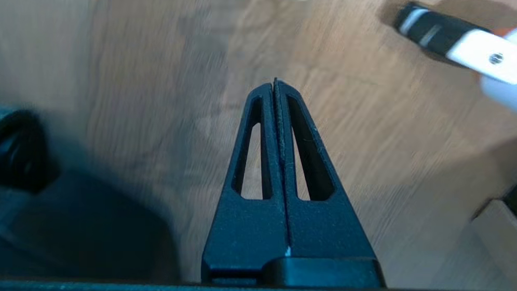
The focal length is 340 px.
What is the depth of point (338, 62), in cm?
41.0
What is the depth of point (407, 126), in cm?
44.5
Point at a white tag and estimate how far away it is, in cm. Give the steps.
Pixel: (488, 54)
Edges: (486, 75), (501, 38)
Apparent size = sqrt((501 - 486)^2 + (75 - 38)^2) = 40 px
Physical size: about 3.1 cm
Depth = focal length * physical size / apparent size = 340 * 3.1 / 40 = 26.4 cm
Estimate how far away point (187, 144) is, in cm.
48.6
